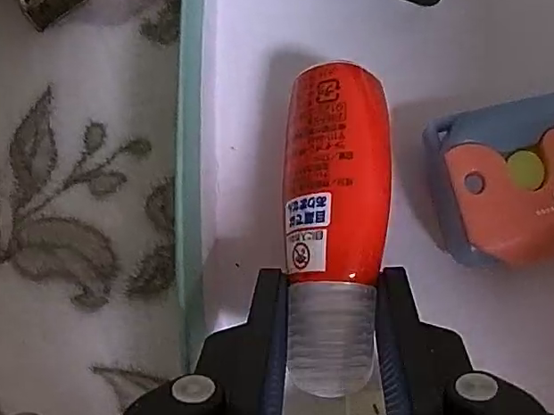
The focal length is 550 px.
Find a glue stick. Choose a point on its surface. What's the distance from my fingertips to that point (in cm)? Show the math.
Where the fingertips would meet: at (324, 288), depth ~ 13.1 cm
Glue stick: at (339, 137), depth ~ 12.0 cm
Forward = object depth - fingertip depth = 12.0 - 13.1 = -1.1 cm
Right of the fingertips ~ 0.3 cm
Down from the fingertips ~ -3.6 cm
Total distance = sqrt(forward**2 + right**2 + down**2) = sqrt((-1.1)**2 + 0.3**2 + (-3.6)**2) = 3.8 cm
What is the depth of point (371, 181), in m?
0.12
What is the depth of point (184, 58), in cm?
12.4
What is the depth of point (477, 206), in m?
0.12
